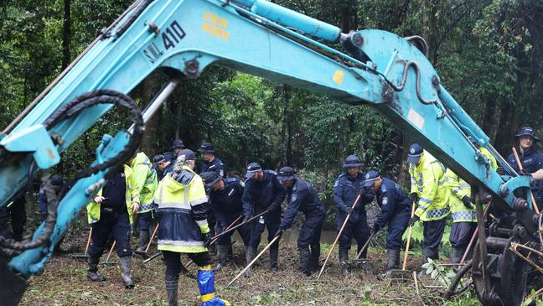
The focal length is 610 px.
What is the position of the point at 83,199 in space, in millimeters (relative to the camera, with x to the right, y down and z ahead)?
(-1246, 311, 4016)

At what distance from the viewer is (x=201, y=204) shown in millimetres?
7407

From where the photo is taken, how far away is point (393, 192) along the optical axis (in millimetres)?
9868

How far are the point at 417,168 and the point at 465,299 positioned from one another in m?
2.95

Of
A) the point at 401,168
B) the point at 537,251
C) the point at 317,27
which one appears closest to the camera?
the point at 317,27

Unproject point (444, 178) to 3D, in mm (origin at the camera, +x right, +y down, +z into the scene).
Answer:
(2609, 379, 9141)

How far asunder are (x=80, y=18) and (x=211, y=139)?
481 centimetres

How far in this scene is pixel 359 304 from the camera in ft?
24.6

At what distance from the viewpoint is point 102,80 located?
3941 mm

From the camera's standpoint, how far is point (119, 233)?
9.16 m

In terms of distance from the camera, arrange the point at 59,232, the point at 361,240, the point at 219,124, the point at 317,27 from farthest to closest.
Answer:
the point at 219,124, the point at 361,240, the point at 317,27, the point at 59,232

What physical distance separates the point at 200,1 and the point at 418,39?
7.80 feet

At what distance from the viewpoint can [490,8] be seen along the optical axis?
11.6 meters

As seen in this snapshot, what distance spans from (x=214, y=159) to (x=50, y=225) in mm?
7865

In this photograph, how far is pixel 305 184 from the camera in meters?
10.4

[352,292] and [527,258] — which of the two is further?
[352,292]

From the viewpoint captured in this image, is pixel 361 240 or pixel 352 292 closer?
pixel 352 292

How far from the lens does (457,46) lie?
1431 centimetres

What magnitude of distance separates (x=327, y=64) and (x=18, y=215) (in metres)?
7.38

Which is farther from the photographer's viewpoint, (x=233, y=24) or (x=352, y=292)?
(x=352, y=292)

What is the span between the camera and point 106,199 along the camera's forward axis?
29.8ft

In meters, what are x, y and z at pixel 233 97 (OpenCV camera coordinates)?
(-1.18, -1.71, 18.72)

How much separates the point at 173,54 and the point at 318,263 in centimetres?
723
